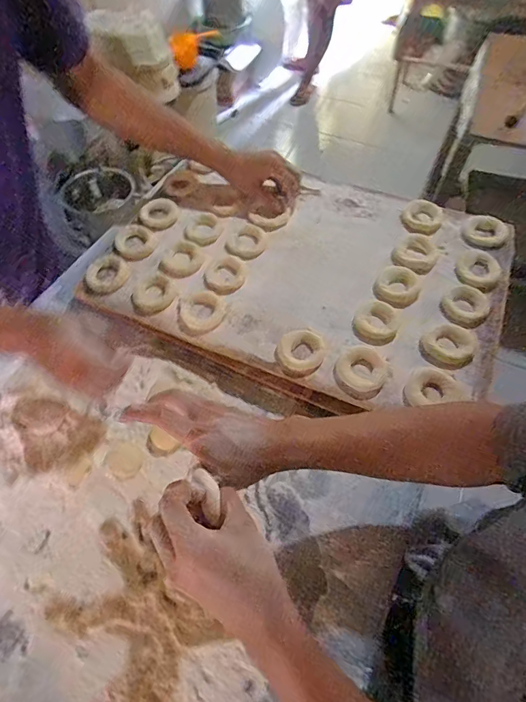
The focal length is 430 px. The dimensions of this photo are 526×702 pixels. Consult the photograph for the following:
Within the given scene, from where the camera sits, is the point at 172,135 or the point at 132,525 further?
the point at 172,135

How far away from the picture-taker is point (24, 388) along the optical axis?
58.5 centimetres

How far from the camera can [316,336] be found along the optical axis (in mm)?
602

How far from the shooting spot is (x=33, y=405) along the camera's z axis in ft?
1.892

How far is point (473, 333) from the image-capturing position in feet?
1.988

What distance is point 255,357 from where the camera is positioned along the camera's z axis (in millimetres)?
590

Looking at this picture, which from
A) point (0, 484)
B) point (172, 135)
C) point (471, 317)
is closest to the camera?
point (0, 484)

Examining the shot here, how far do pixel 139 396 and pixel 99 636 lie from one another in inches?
10.87

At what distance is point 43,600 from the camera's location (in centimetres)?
46.7

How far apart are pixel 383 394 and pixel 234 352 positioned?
20.7 centimetres

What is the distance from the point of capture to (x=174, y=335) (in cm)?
61.8

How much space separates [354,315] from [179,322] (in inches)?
10.08

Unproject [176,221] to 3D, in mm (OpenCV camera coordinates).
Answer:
(-149, -223, 720)

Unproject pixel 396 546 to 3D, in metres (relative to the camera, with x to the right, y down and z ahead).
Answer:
(0.154, 0.223, 0.505)

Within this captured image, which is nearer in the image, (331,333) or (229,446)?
(229,446)

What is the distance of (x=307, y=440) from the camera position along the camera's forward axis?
0.414m

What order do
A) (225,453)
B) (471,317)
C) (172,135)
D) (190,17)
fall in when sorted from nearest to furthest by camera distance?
1. (225,453)
2. (471,317)
3. (172,135)
4. (190,17)

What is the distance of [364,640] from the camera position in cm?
45.3

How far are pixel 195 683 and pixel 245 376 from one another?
1.128ft

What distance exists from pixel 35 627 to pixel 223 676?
0.206m

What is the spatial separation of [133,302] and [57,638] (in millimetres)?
412

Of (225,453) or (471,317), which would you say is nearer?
(225,453)

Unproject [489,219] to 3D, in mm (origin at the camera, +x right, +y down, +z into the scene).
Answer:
(382, -224, 727)
